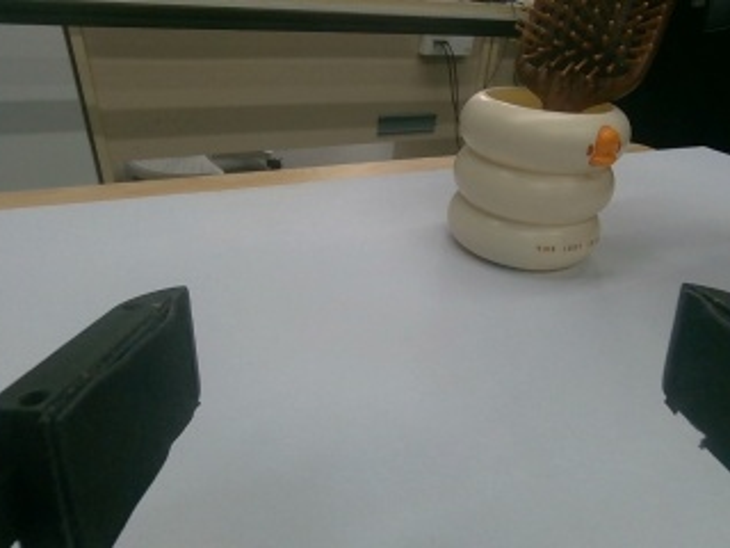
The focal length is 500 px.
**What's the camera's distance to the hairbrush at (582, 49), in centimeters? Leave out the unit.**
28.7

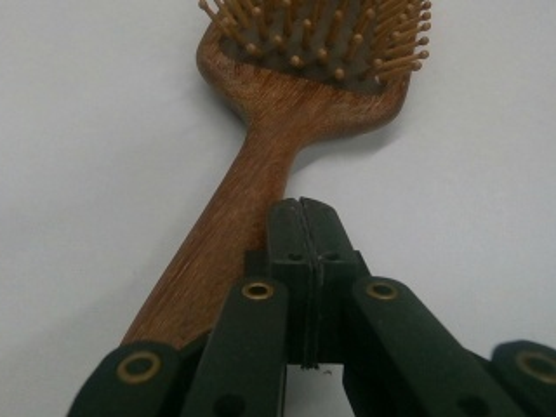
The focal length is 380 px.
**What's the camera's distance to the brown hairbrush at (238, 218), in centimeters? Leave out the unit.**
9.6

